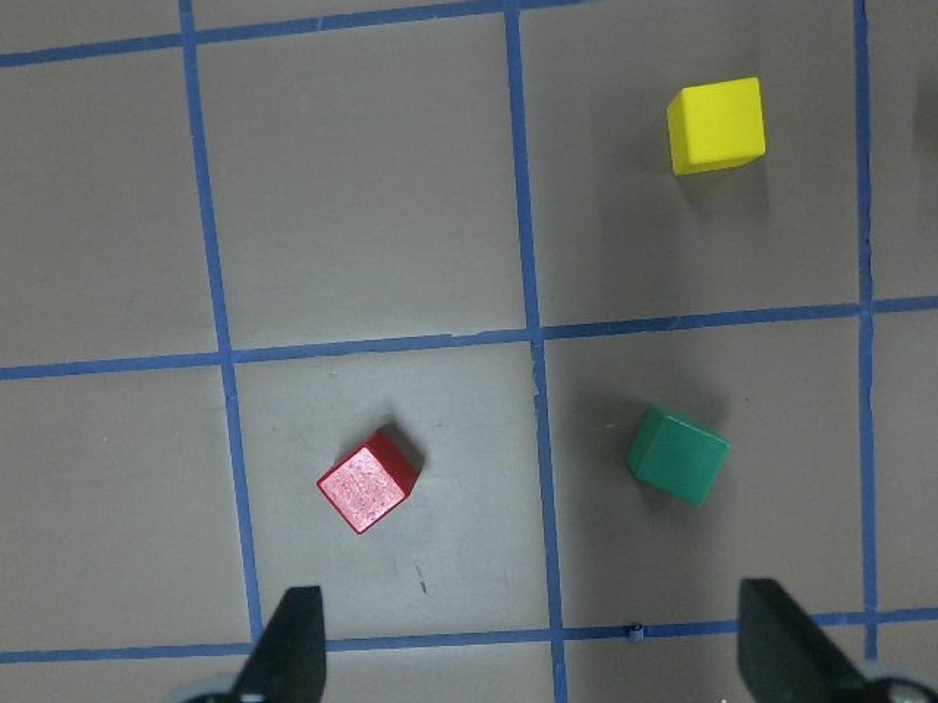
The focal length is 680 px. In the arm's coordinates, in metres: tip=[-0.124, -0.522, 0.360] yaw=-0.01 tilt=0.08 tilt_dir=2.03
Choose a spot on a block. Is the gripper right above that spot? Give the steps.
Block: pixel (714, 117)
Spot straight below the gripper: (510, 410)
Gap right in the picture ≈ 0.134 m
Gap up in the picture ≈ 0.196 m
Picture right, in the arm's axes = (cos(yaw), sin(yaw)) = (cos(-0.01), sin(-0.01)) = (1.000, -0.010)
Picture up, in the arm's axes = (-sin(yaw), cos(yaw)) = (0.010, 1.000)
Move = gap right * picture right + gap up * picture up = 0.134 * (1.000, -0.010) + 0.196 * (0.010, 1.000) = (0.136, 0.195) m
Goal = tip + move = (-0.124, -0.522) + (0.136, 0.195) = (0.012, -0.327) m
Distance to move = sqrt(0.136^2 + 0.195^2) = 0.238 m
Lined up (within 0.02 m)? 0.238 >= 0.02, so no
